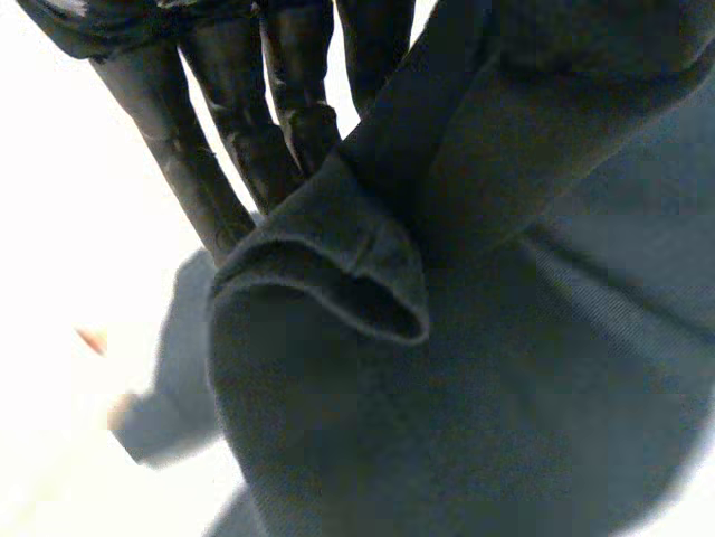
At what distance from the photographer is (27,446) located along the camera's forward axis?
22.7 centimetres

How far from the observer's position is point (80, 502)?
0.722ft

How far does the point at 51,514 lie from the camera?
221mm

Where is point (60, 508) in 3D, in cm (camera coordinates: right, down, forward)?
(-15.1, 12.0, 22.1)

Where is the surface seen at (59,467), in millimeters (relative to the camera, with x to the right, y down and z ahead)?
(-159, 104, 231)

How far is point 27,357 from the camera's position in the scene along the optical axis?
26.0 cm

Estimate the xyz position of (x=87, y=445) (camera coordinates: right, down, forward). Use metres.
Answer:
(-0.150, 0.096, 0.241)

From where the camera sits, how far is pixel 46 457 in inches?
9.05

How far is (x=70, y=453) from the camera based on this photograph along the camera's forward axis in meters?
0.236

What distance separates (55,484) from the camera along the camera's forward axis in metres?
0.228

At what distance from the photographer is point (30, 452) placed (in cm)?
22.7

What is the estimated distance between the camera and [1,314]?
0.942 feet
